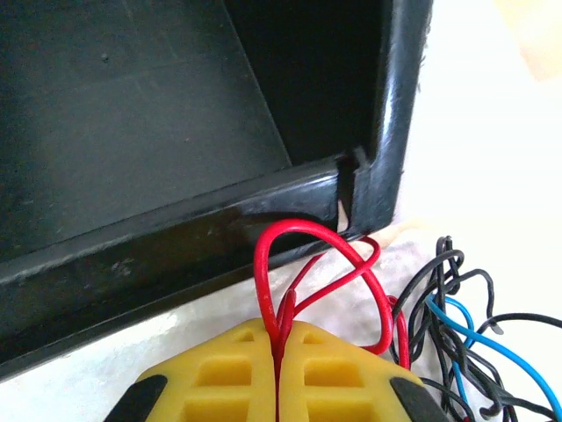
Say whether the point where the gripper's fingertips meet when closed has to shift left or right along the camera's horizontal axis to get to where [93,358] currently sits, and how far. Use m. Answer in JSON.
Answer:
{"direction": "left", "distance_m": 0.055}

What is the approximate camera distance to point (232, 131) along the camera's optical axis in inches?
4.83

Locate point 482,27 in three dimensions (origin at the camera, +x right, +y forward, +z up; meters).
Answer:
(0.094, 0.155, 0.085)

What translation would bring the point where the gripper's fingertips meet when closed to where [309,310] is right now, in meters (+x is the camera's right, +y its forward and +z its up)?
(0.011, 0.023, 0.002)

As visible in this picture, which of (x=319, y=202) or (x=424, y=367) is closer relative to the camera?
(x=319, y=202)

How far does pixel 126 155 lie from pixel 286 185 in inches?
2.64

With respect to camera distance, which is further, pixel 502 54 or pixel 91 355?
pixel 502 54

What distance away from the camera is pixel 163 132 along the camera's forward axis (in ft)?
0.388

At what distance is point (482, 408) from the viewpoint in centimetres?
10.7

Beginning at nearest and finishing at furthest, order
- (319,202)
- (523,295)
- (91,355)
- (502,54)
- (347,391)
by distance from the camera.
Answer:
(347,391), (319,202), (91,355), (523,295), (502,54)

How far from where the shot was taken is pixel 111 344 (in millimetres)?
104

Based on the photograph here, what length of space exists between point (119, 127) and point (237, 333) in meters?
0.080

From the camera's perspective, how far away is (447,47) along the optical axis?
15.0cm

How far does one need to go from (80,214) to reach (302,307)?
7.6 centimetres

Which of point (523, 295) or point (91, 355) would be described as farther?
point (523, 295)

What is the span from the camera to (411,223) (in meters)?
0.131

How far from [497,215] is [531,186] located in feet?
0.076

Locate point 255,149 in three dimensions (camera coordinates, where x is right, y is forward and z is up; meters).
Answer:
(-0.007, 0.123, 0.023)

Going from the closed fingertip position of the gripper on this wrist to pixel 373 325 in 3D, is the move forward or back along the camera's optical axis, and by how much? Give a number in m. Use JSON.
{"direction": "forward", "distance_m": 0.026}

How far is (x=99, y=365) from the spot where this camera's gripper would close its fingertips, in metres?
0.055

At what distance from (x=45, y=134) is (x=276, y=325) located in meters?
0.096

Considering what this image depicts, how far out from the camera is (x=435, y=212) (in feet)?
0.438

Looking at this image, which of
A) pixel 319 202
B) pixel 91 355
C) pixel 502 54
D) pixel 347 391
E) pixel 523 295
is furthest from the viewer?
pixel 502 54

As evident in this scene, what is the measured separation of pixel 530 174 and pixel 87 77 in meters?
0.178

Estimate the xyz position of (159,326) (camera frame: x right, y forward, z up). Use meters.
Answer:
(-0.036, 0.108, -0.035)

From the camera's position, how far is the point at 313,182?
0.077 m

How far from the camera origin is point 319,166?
7.7 cm
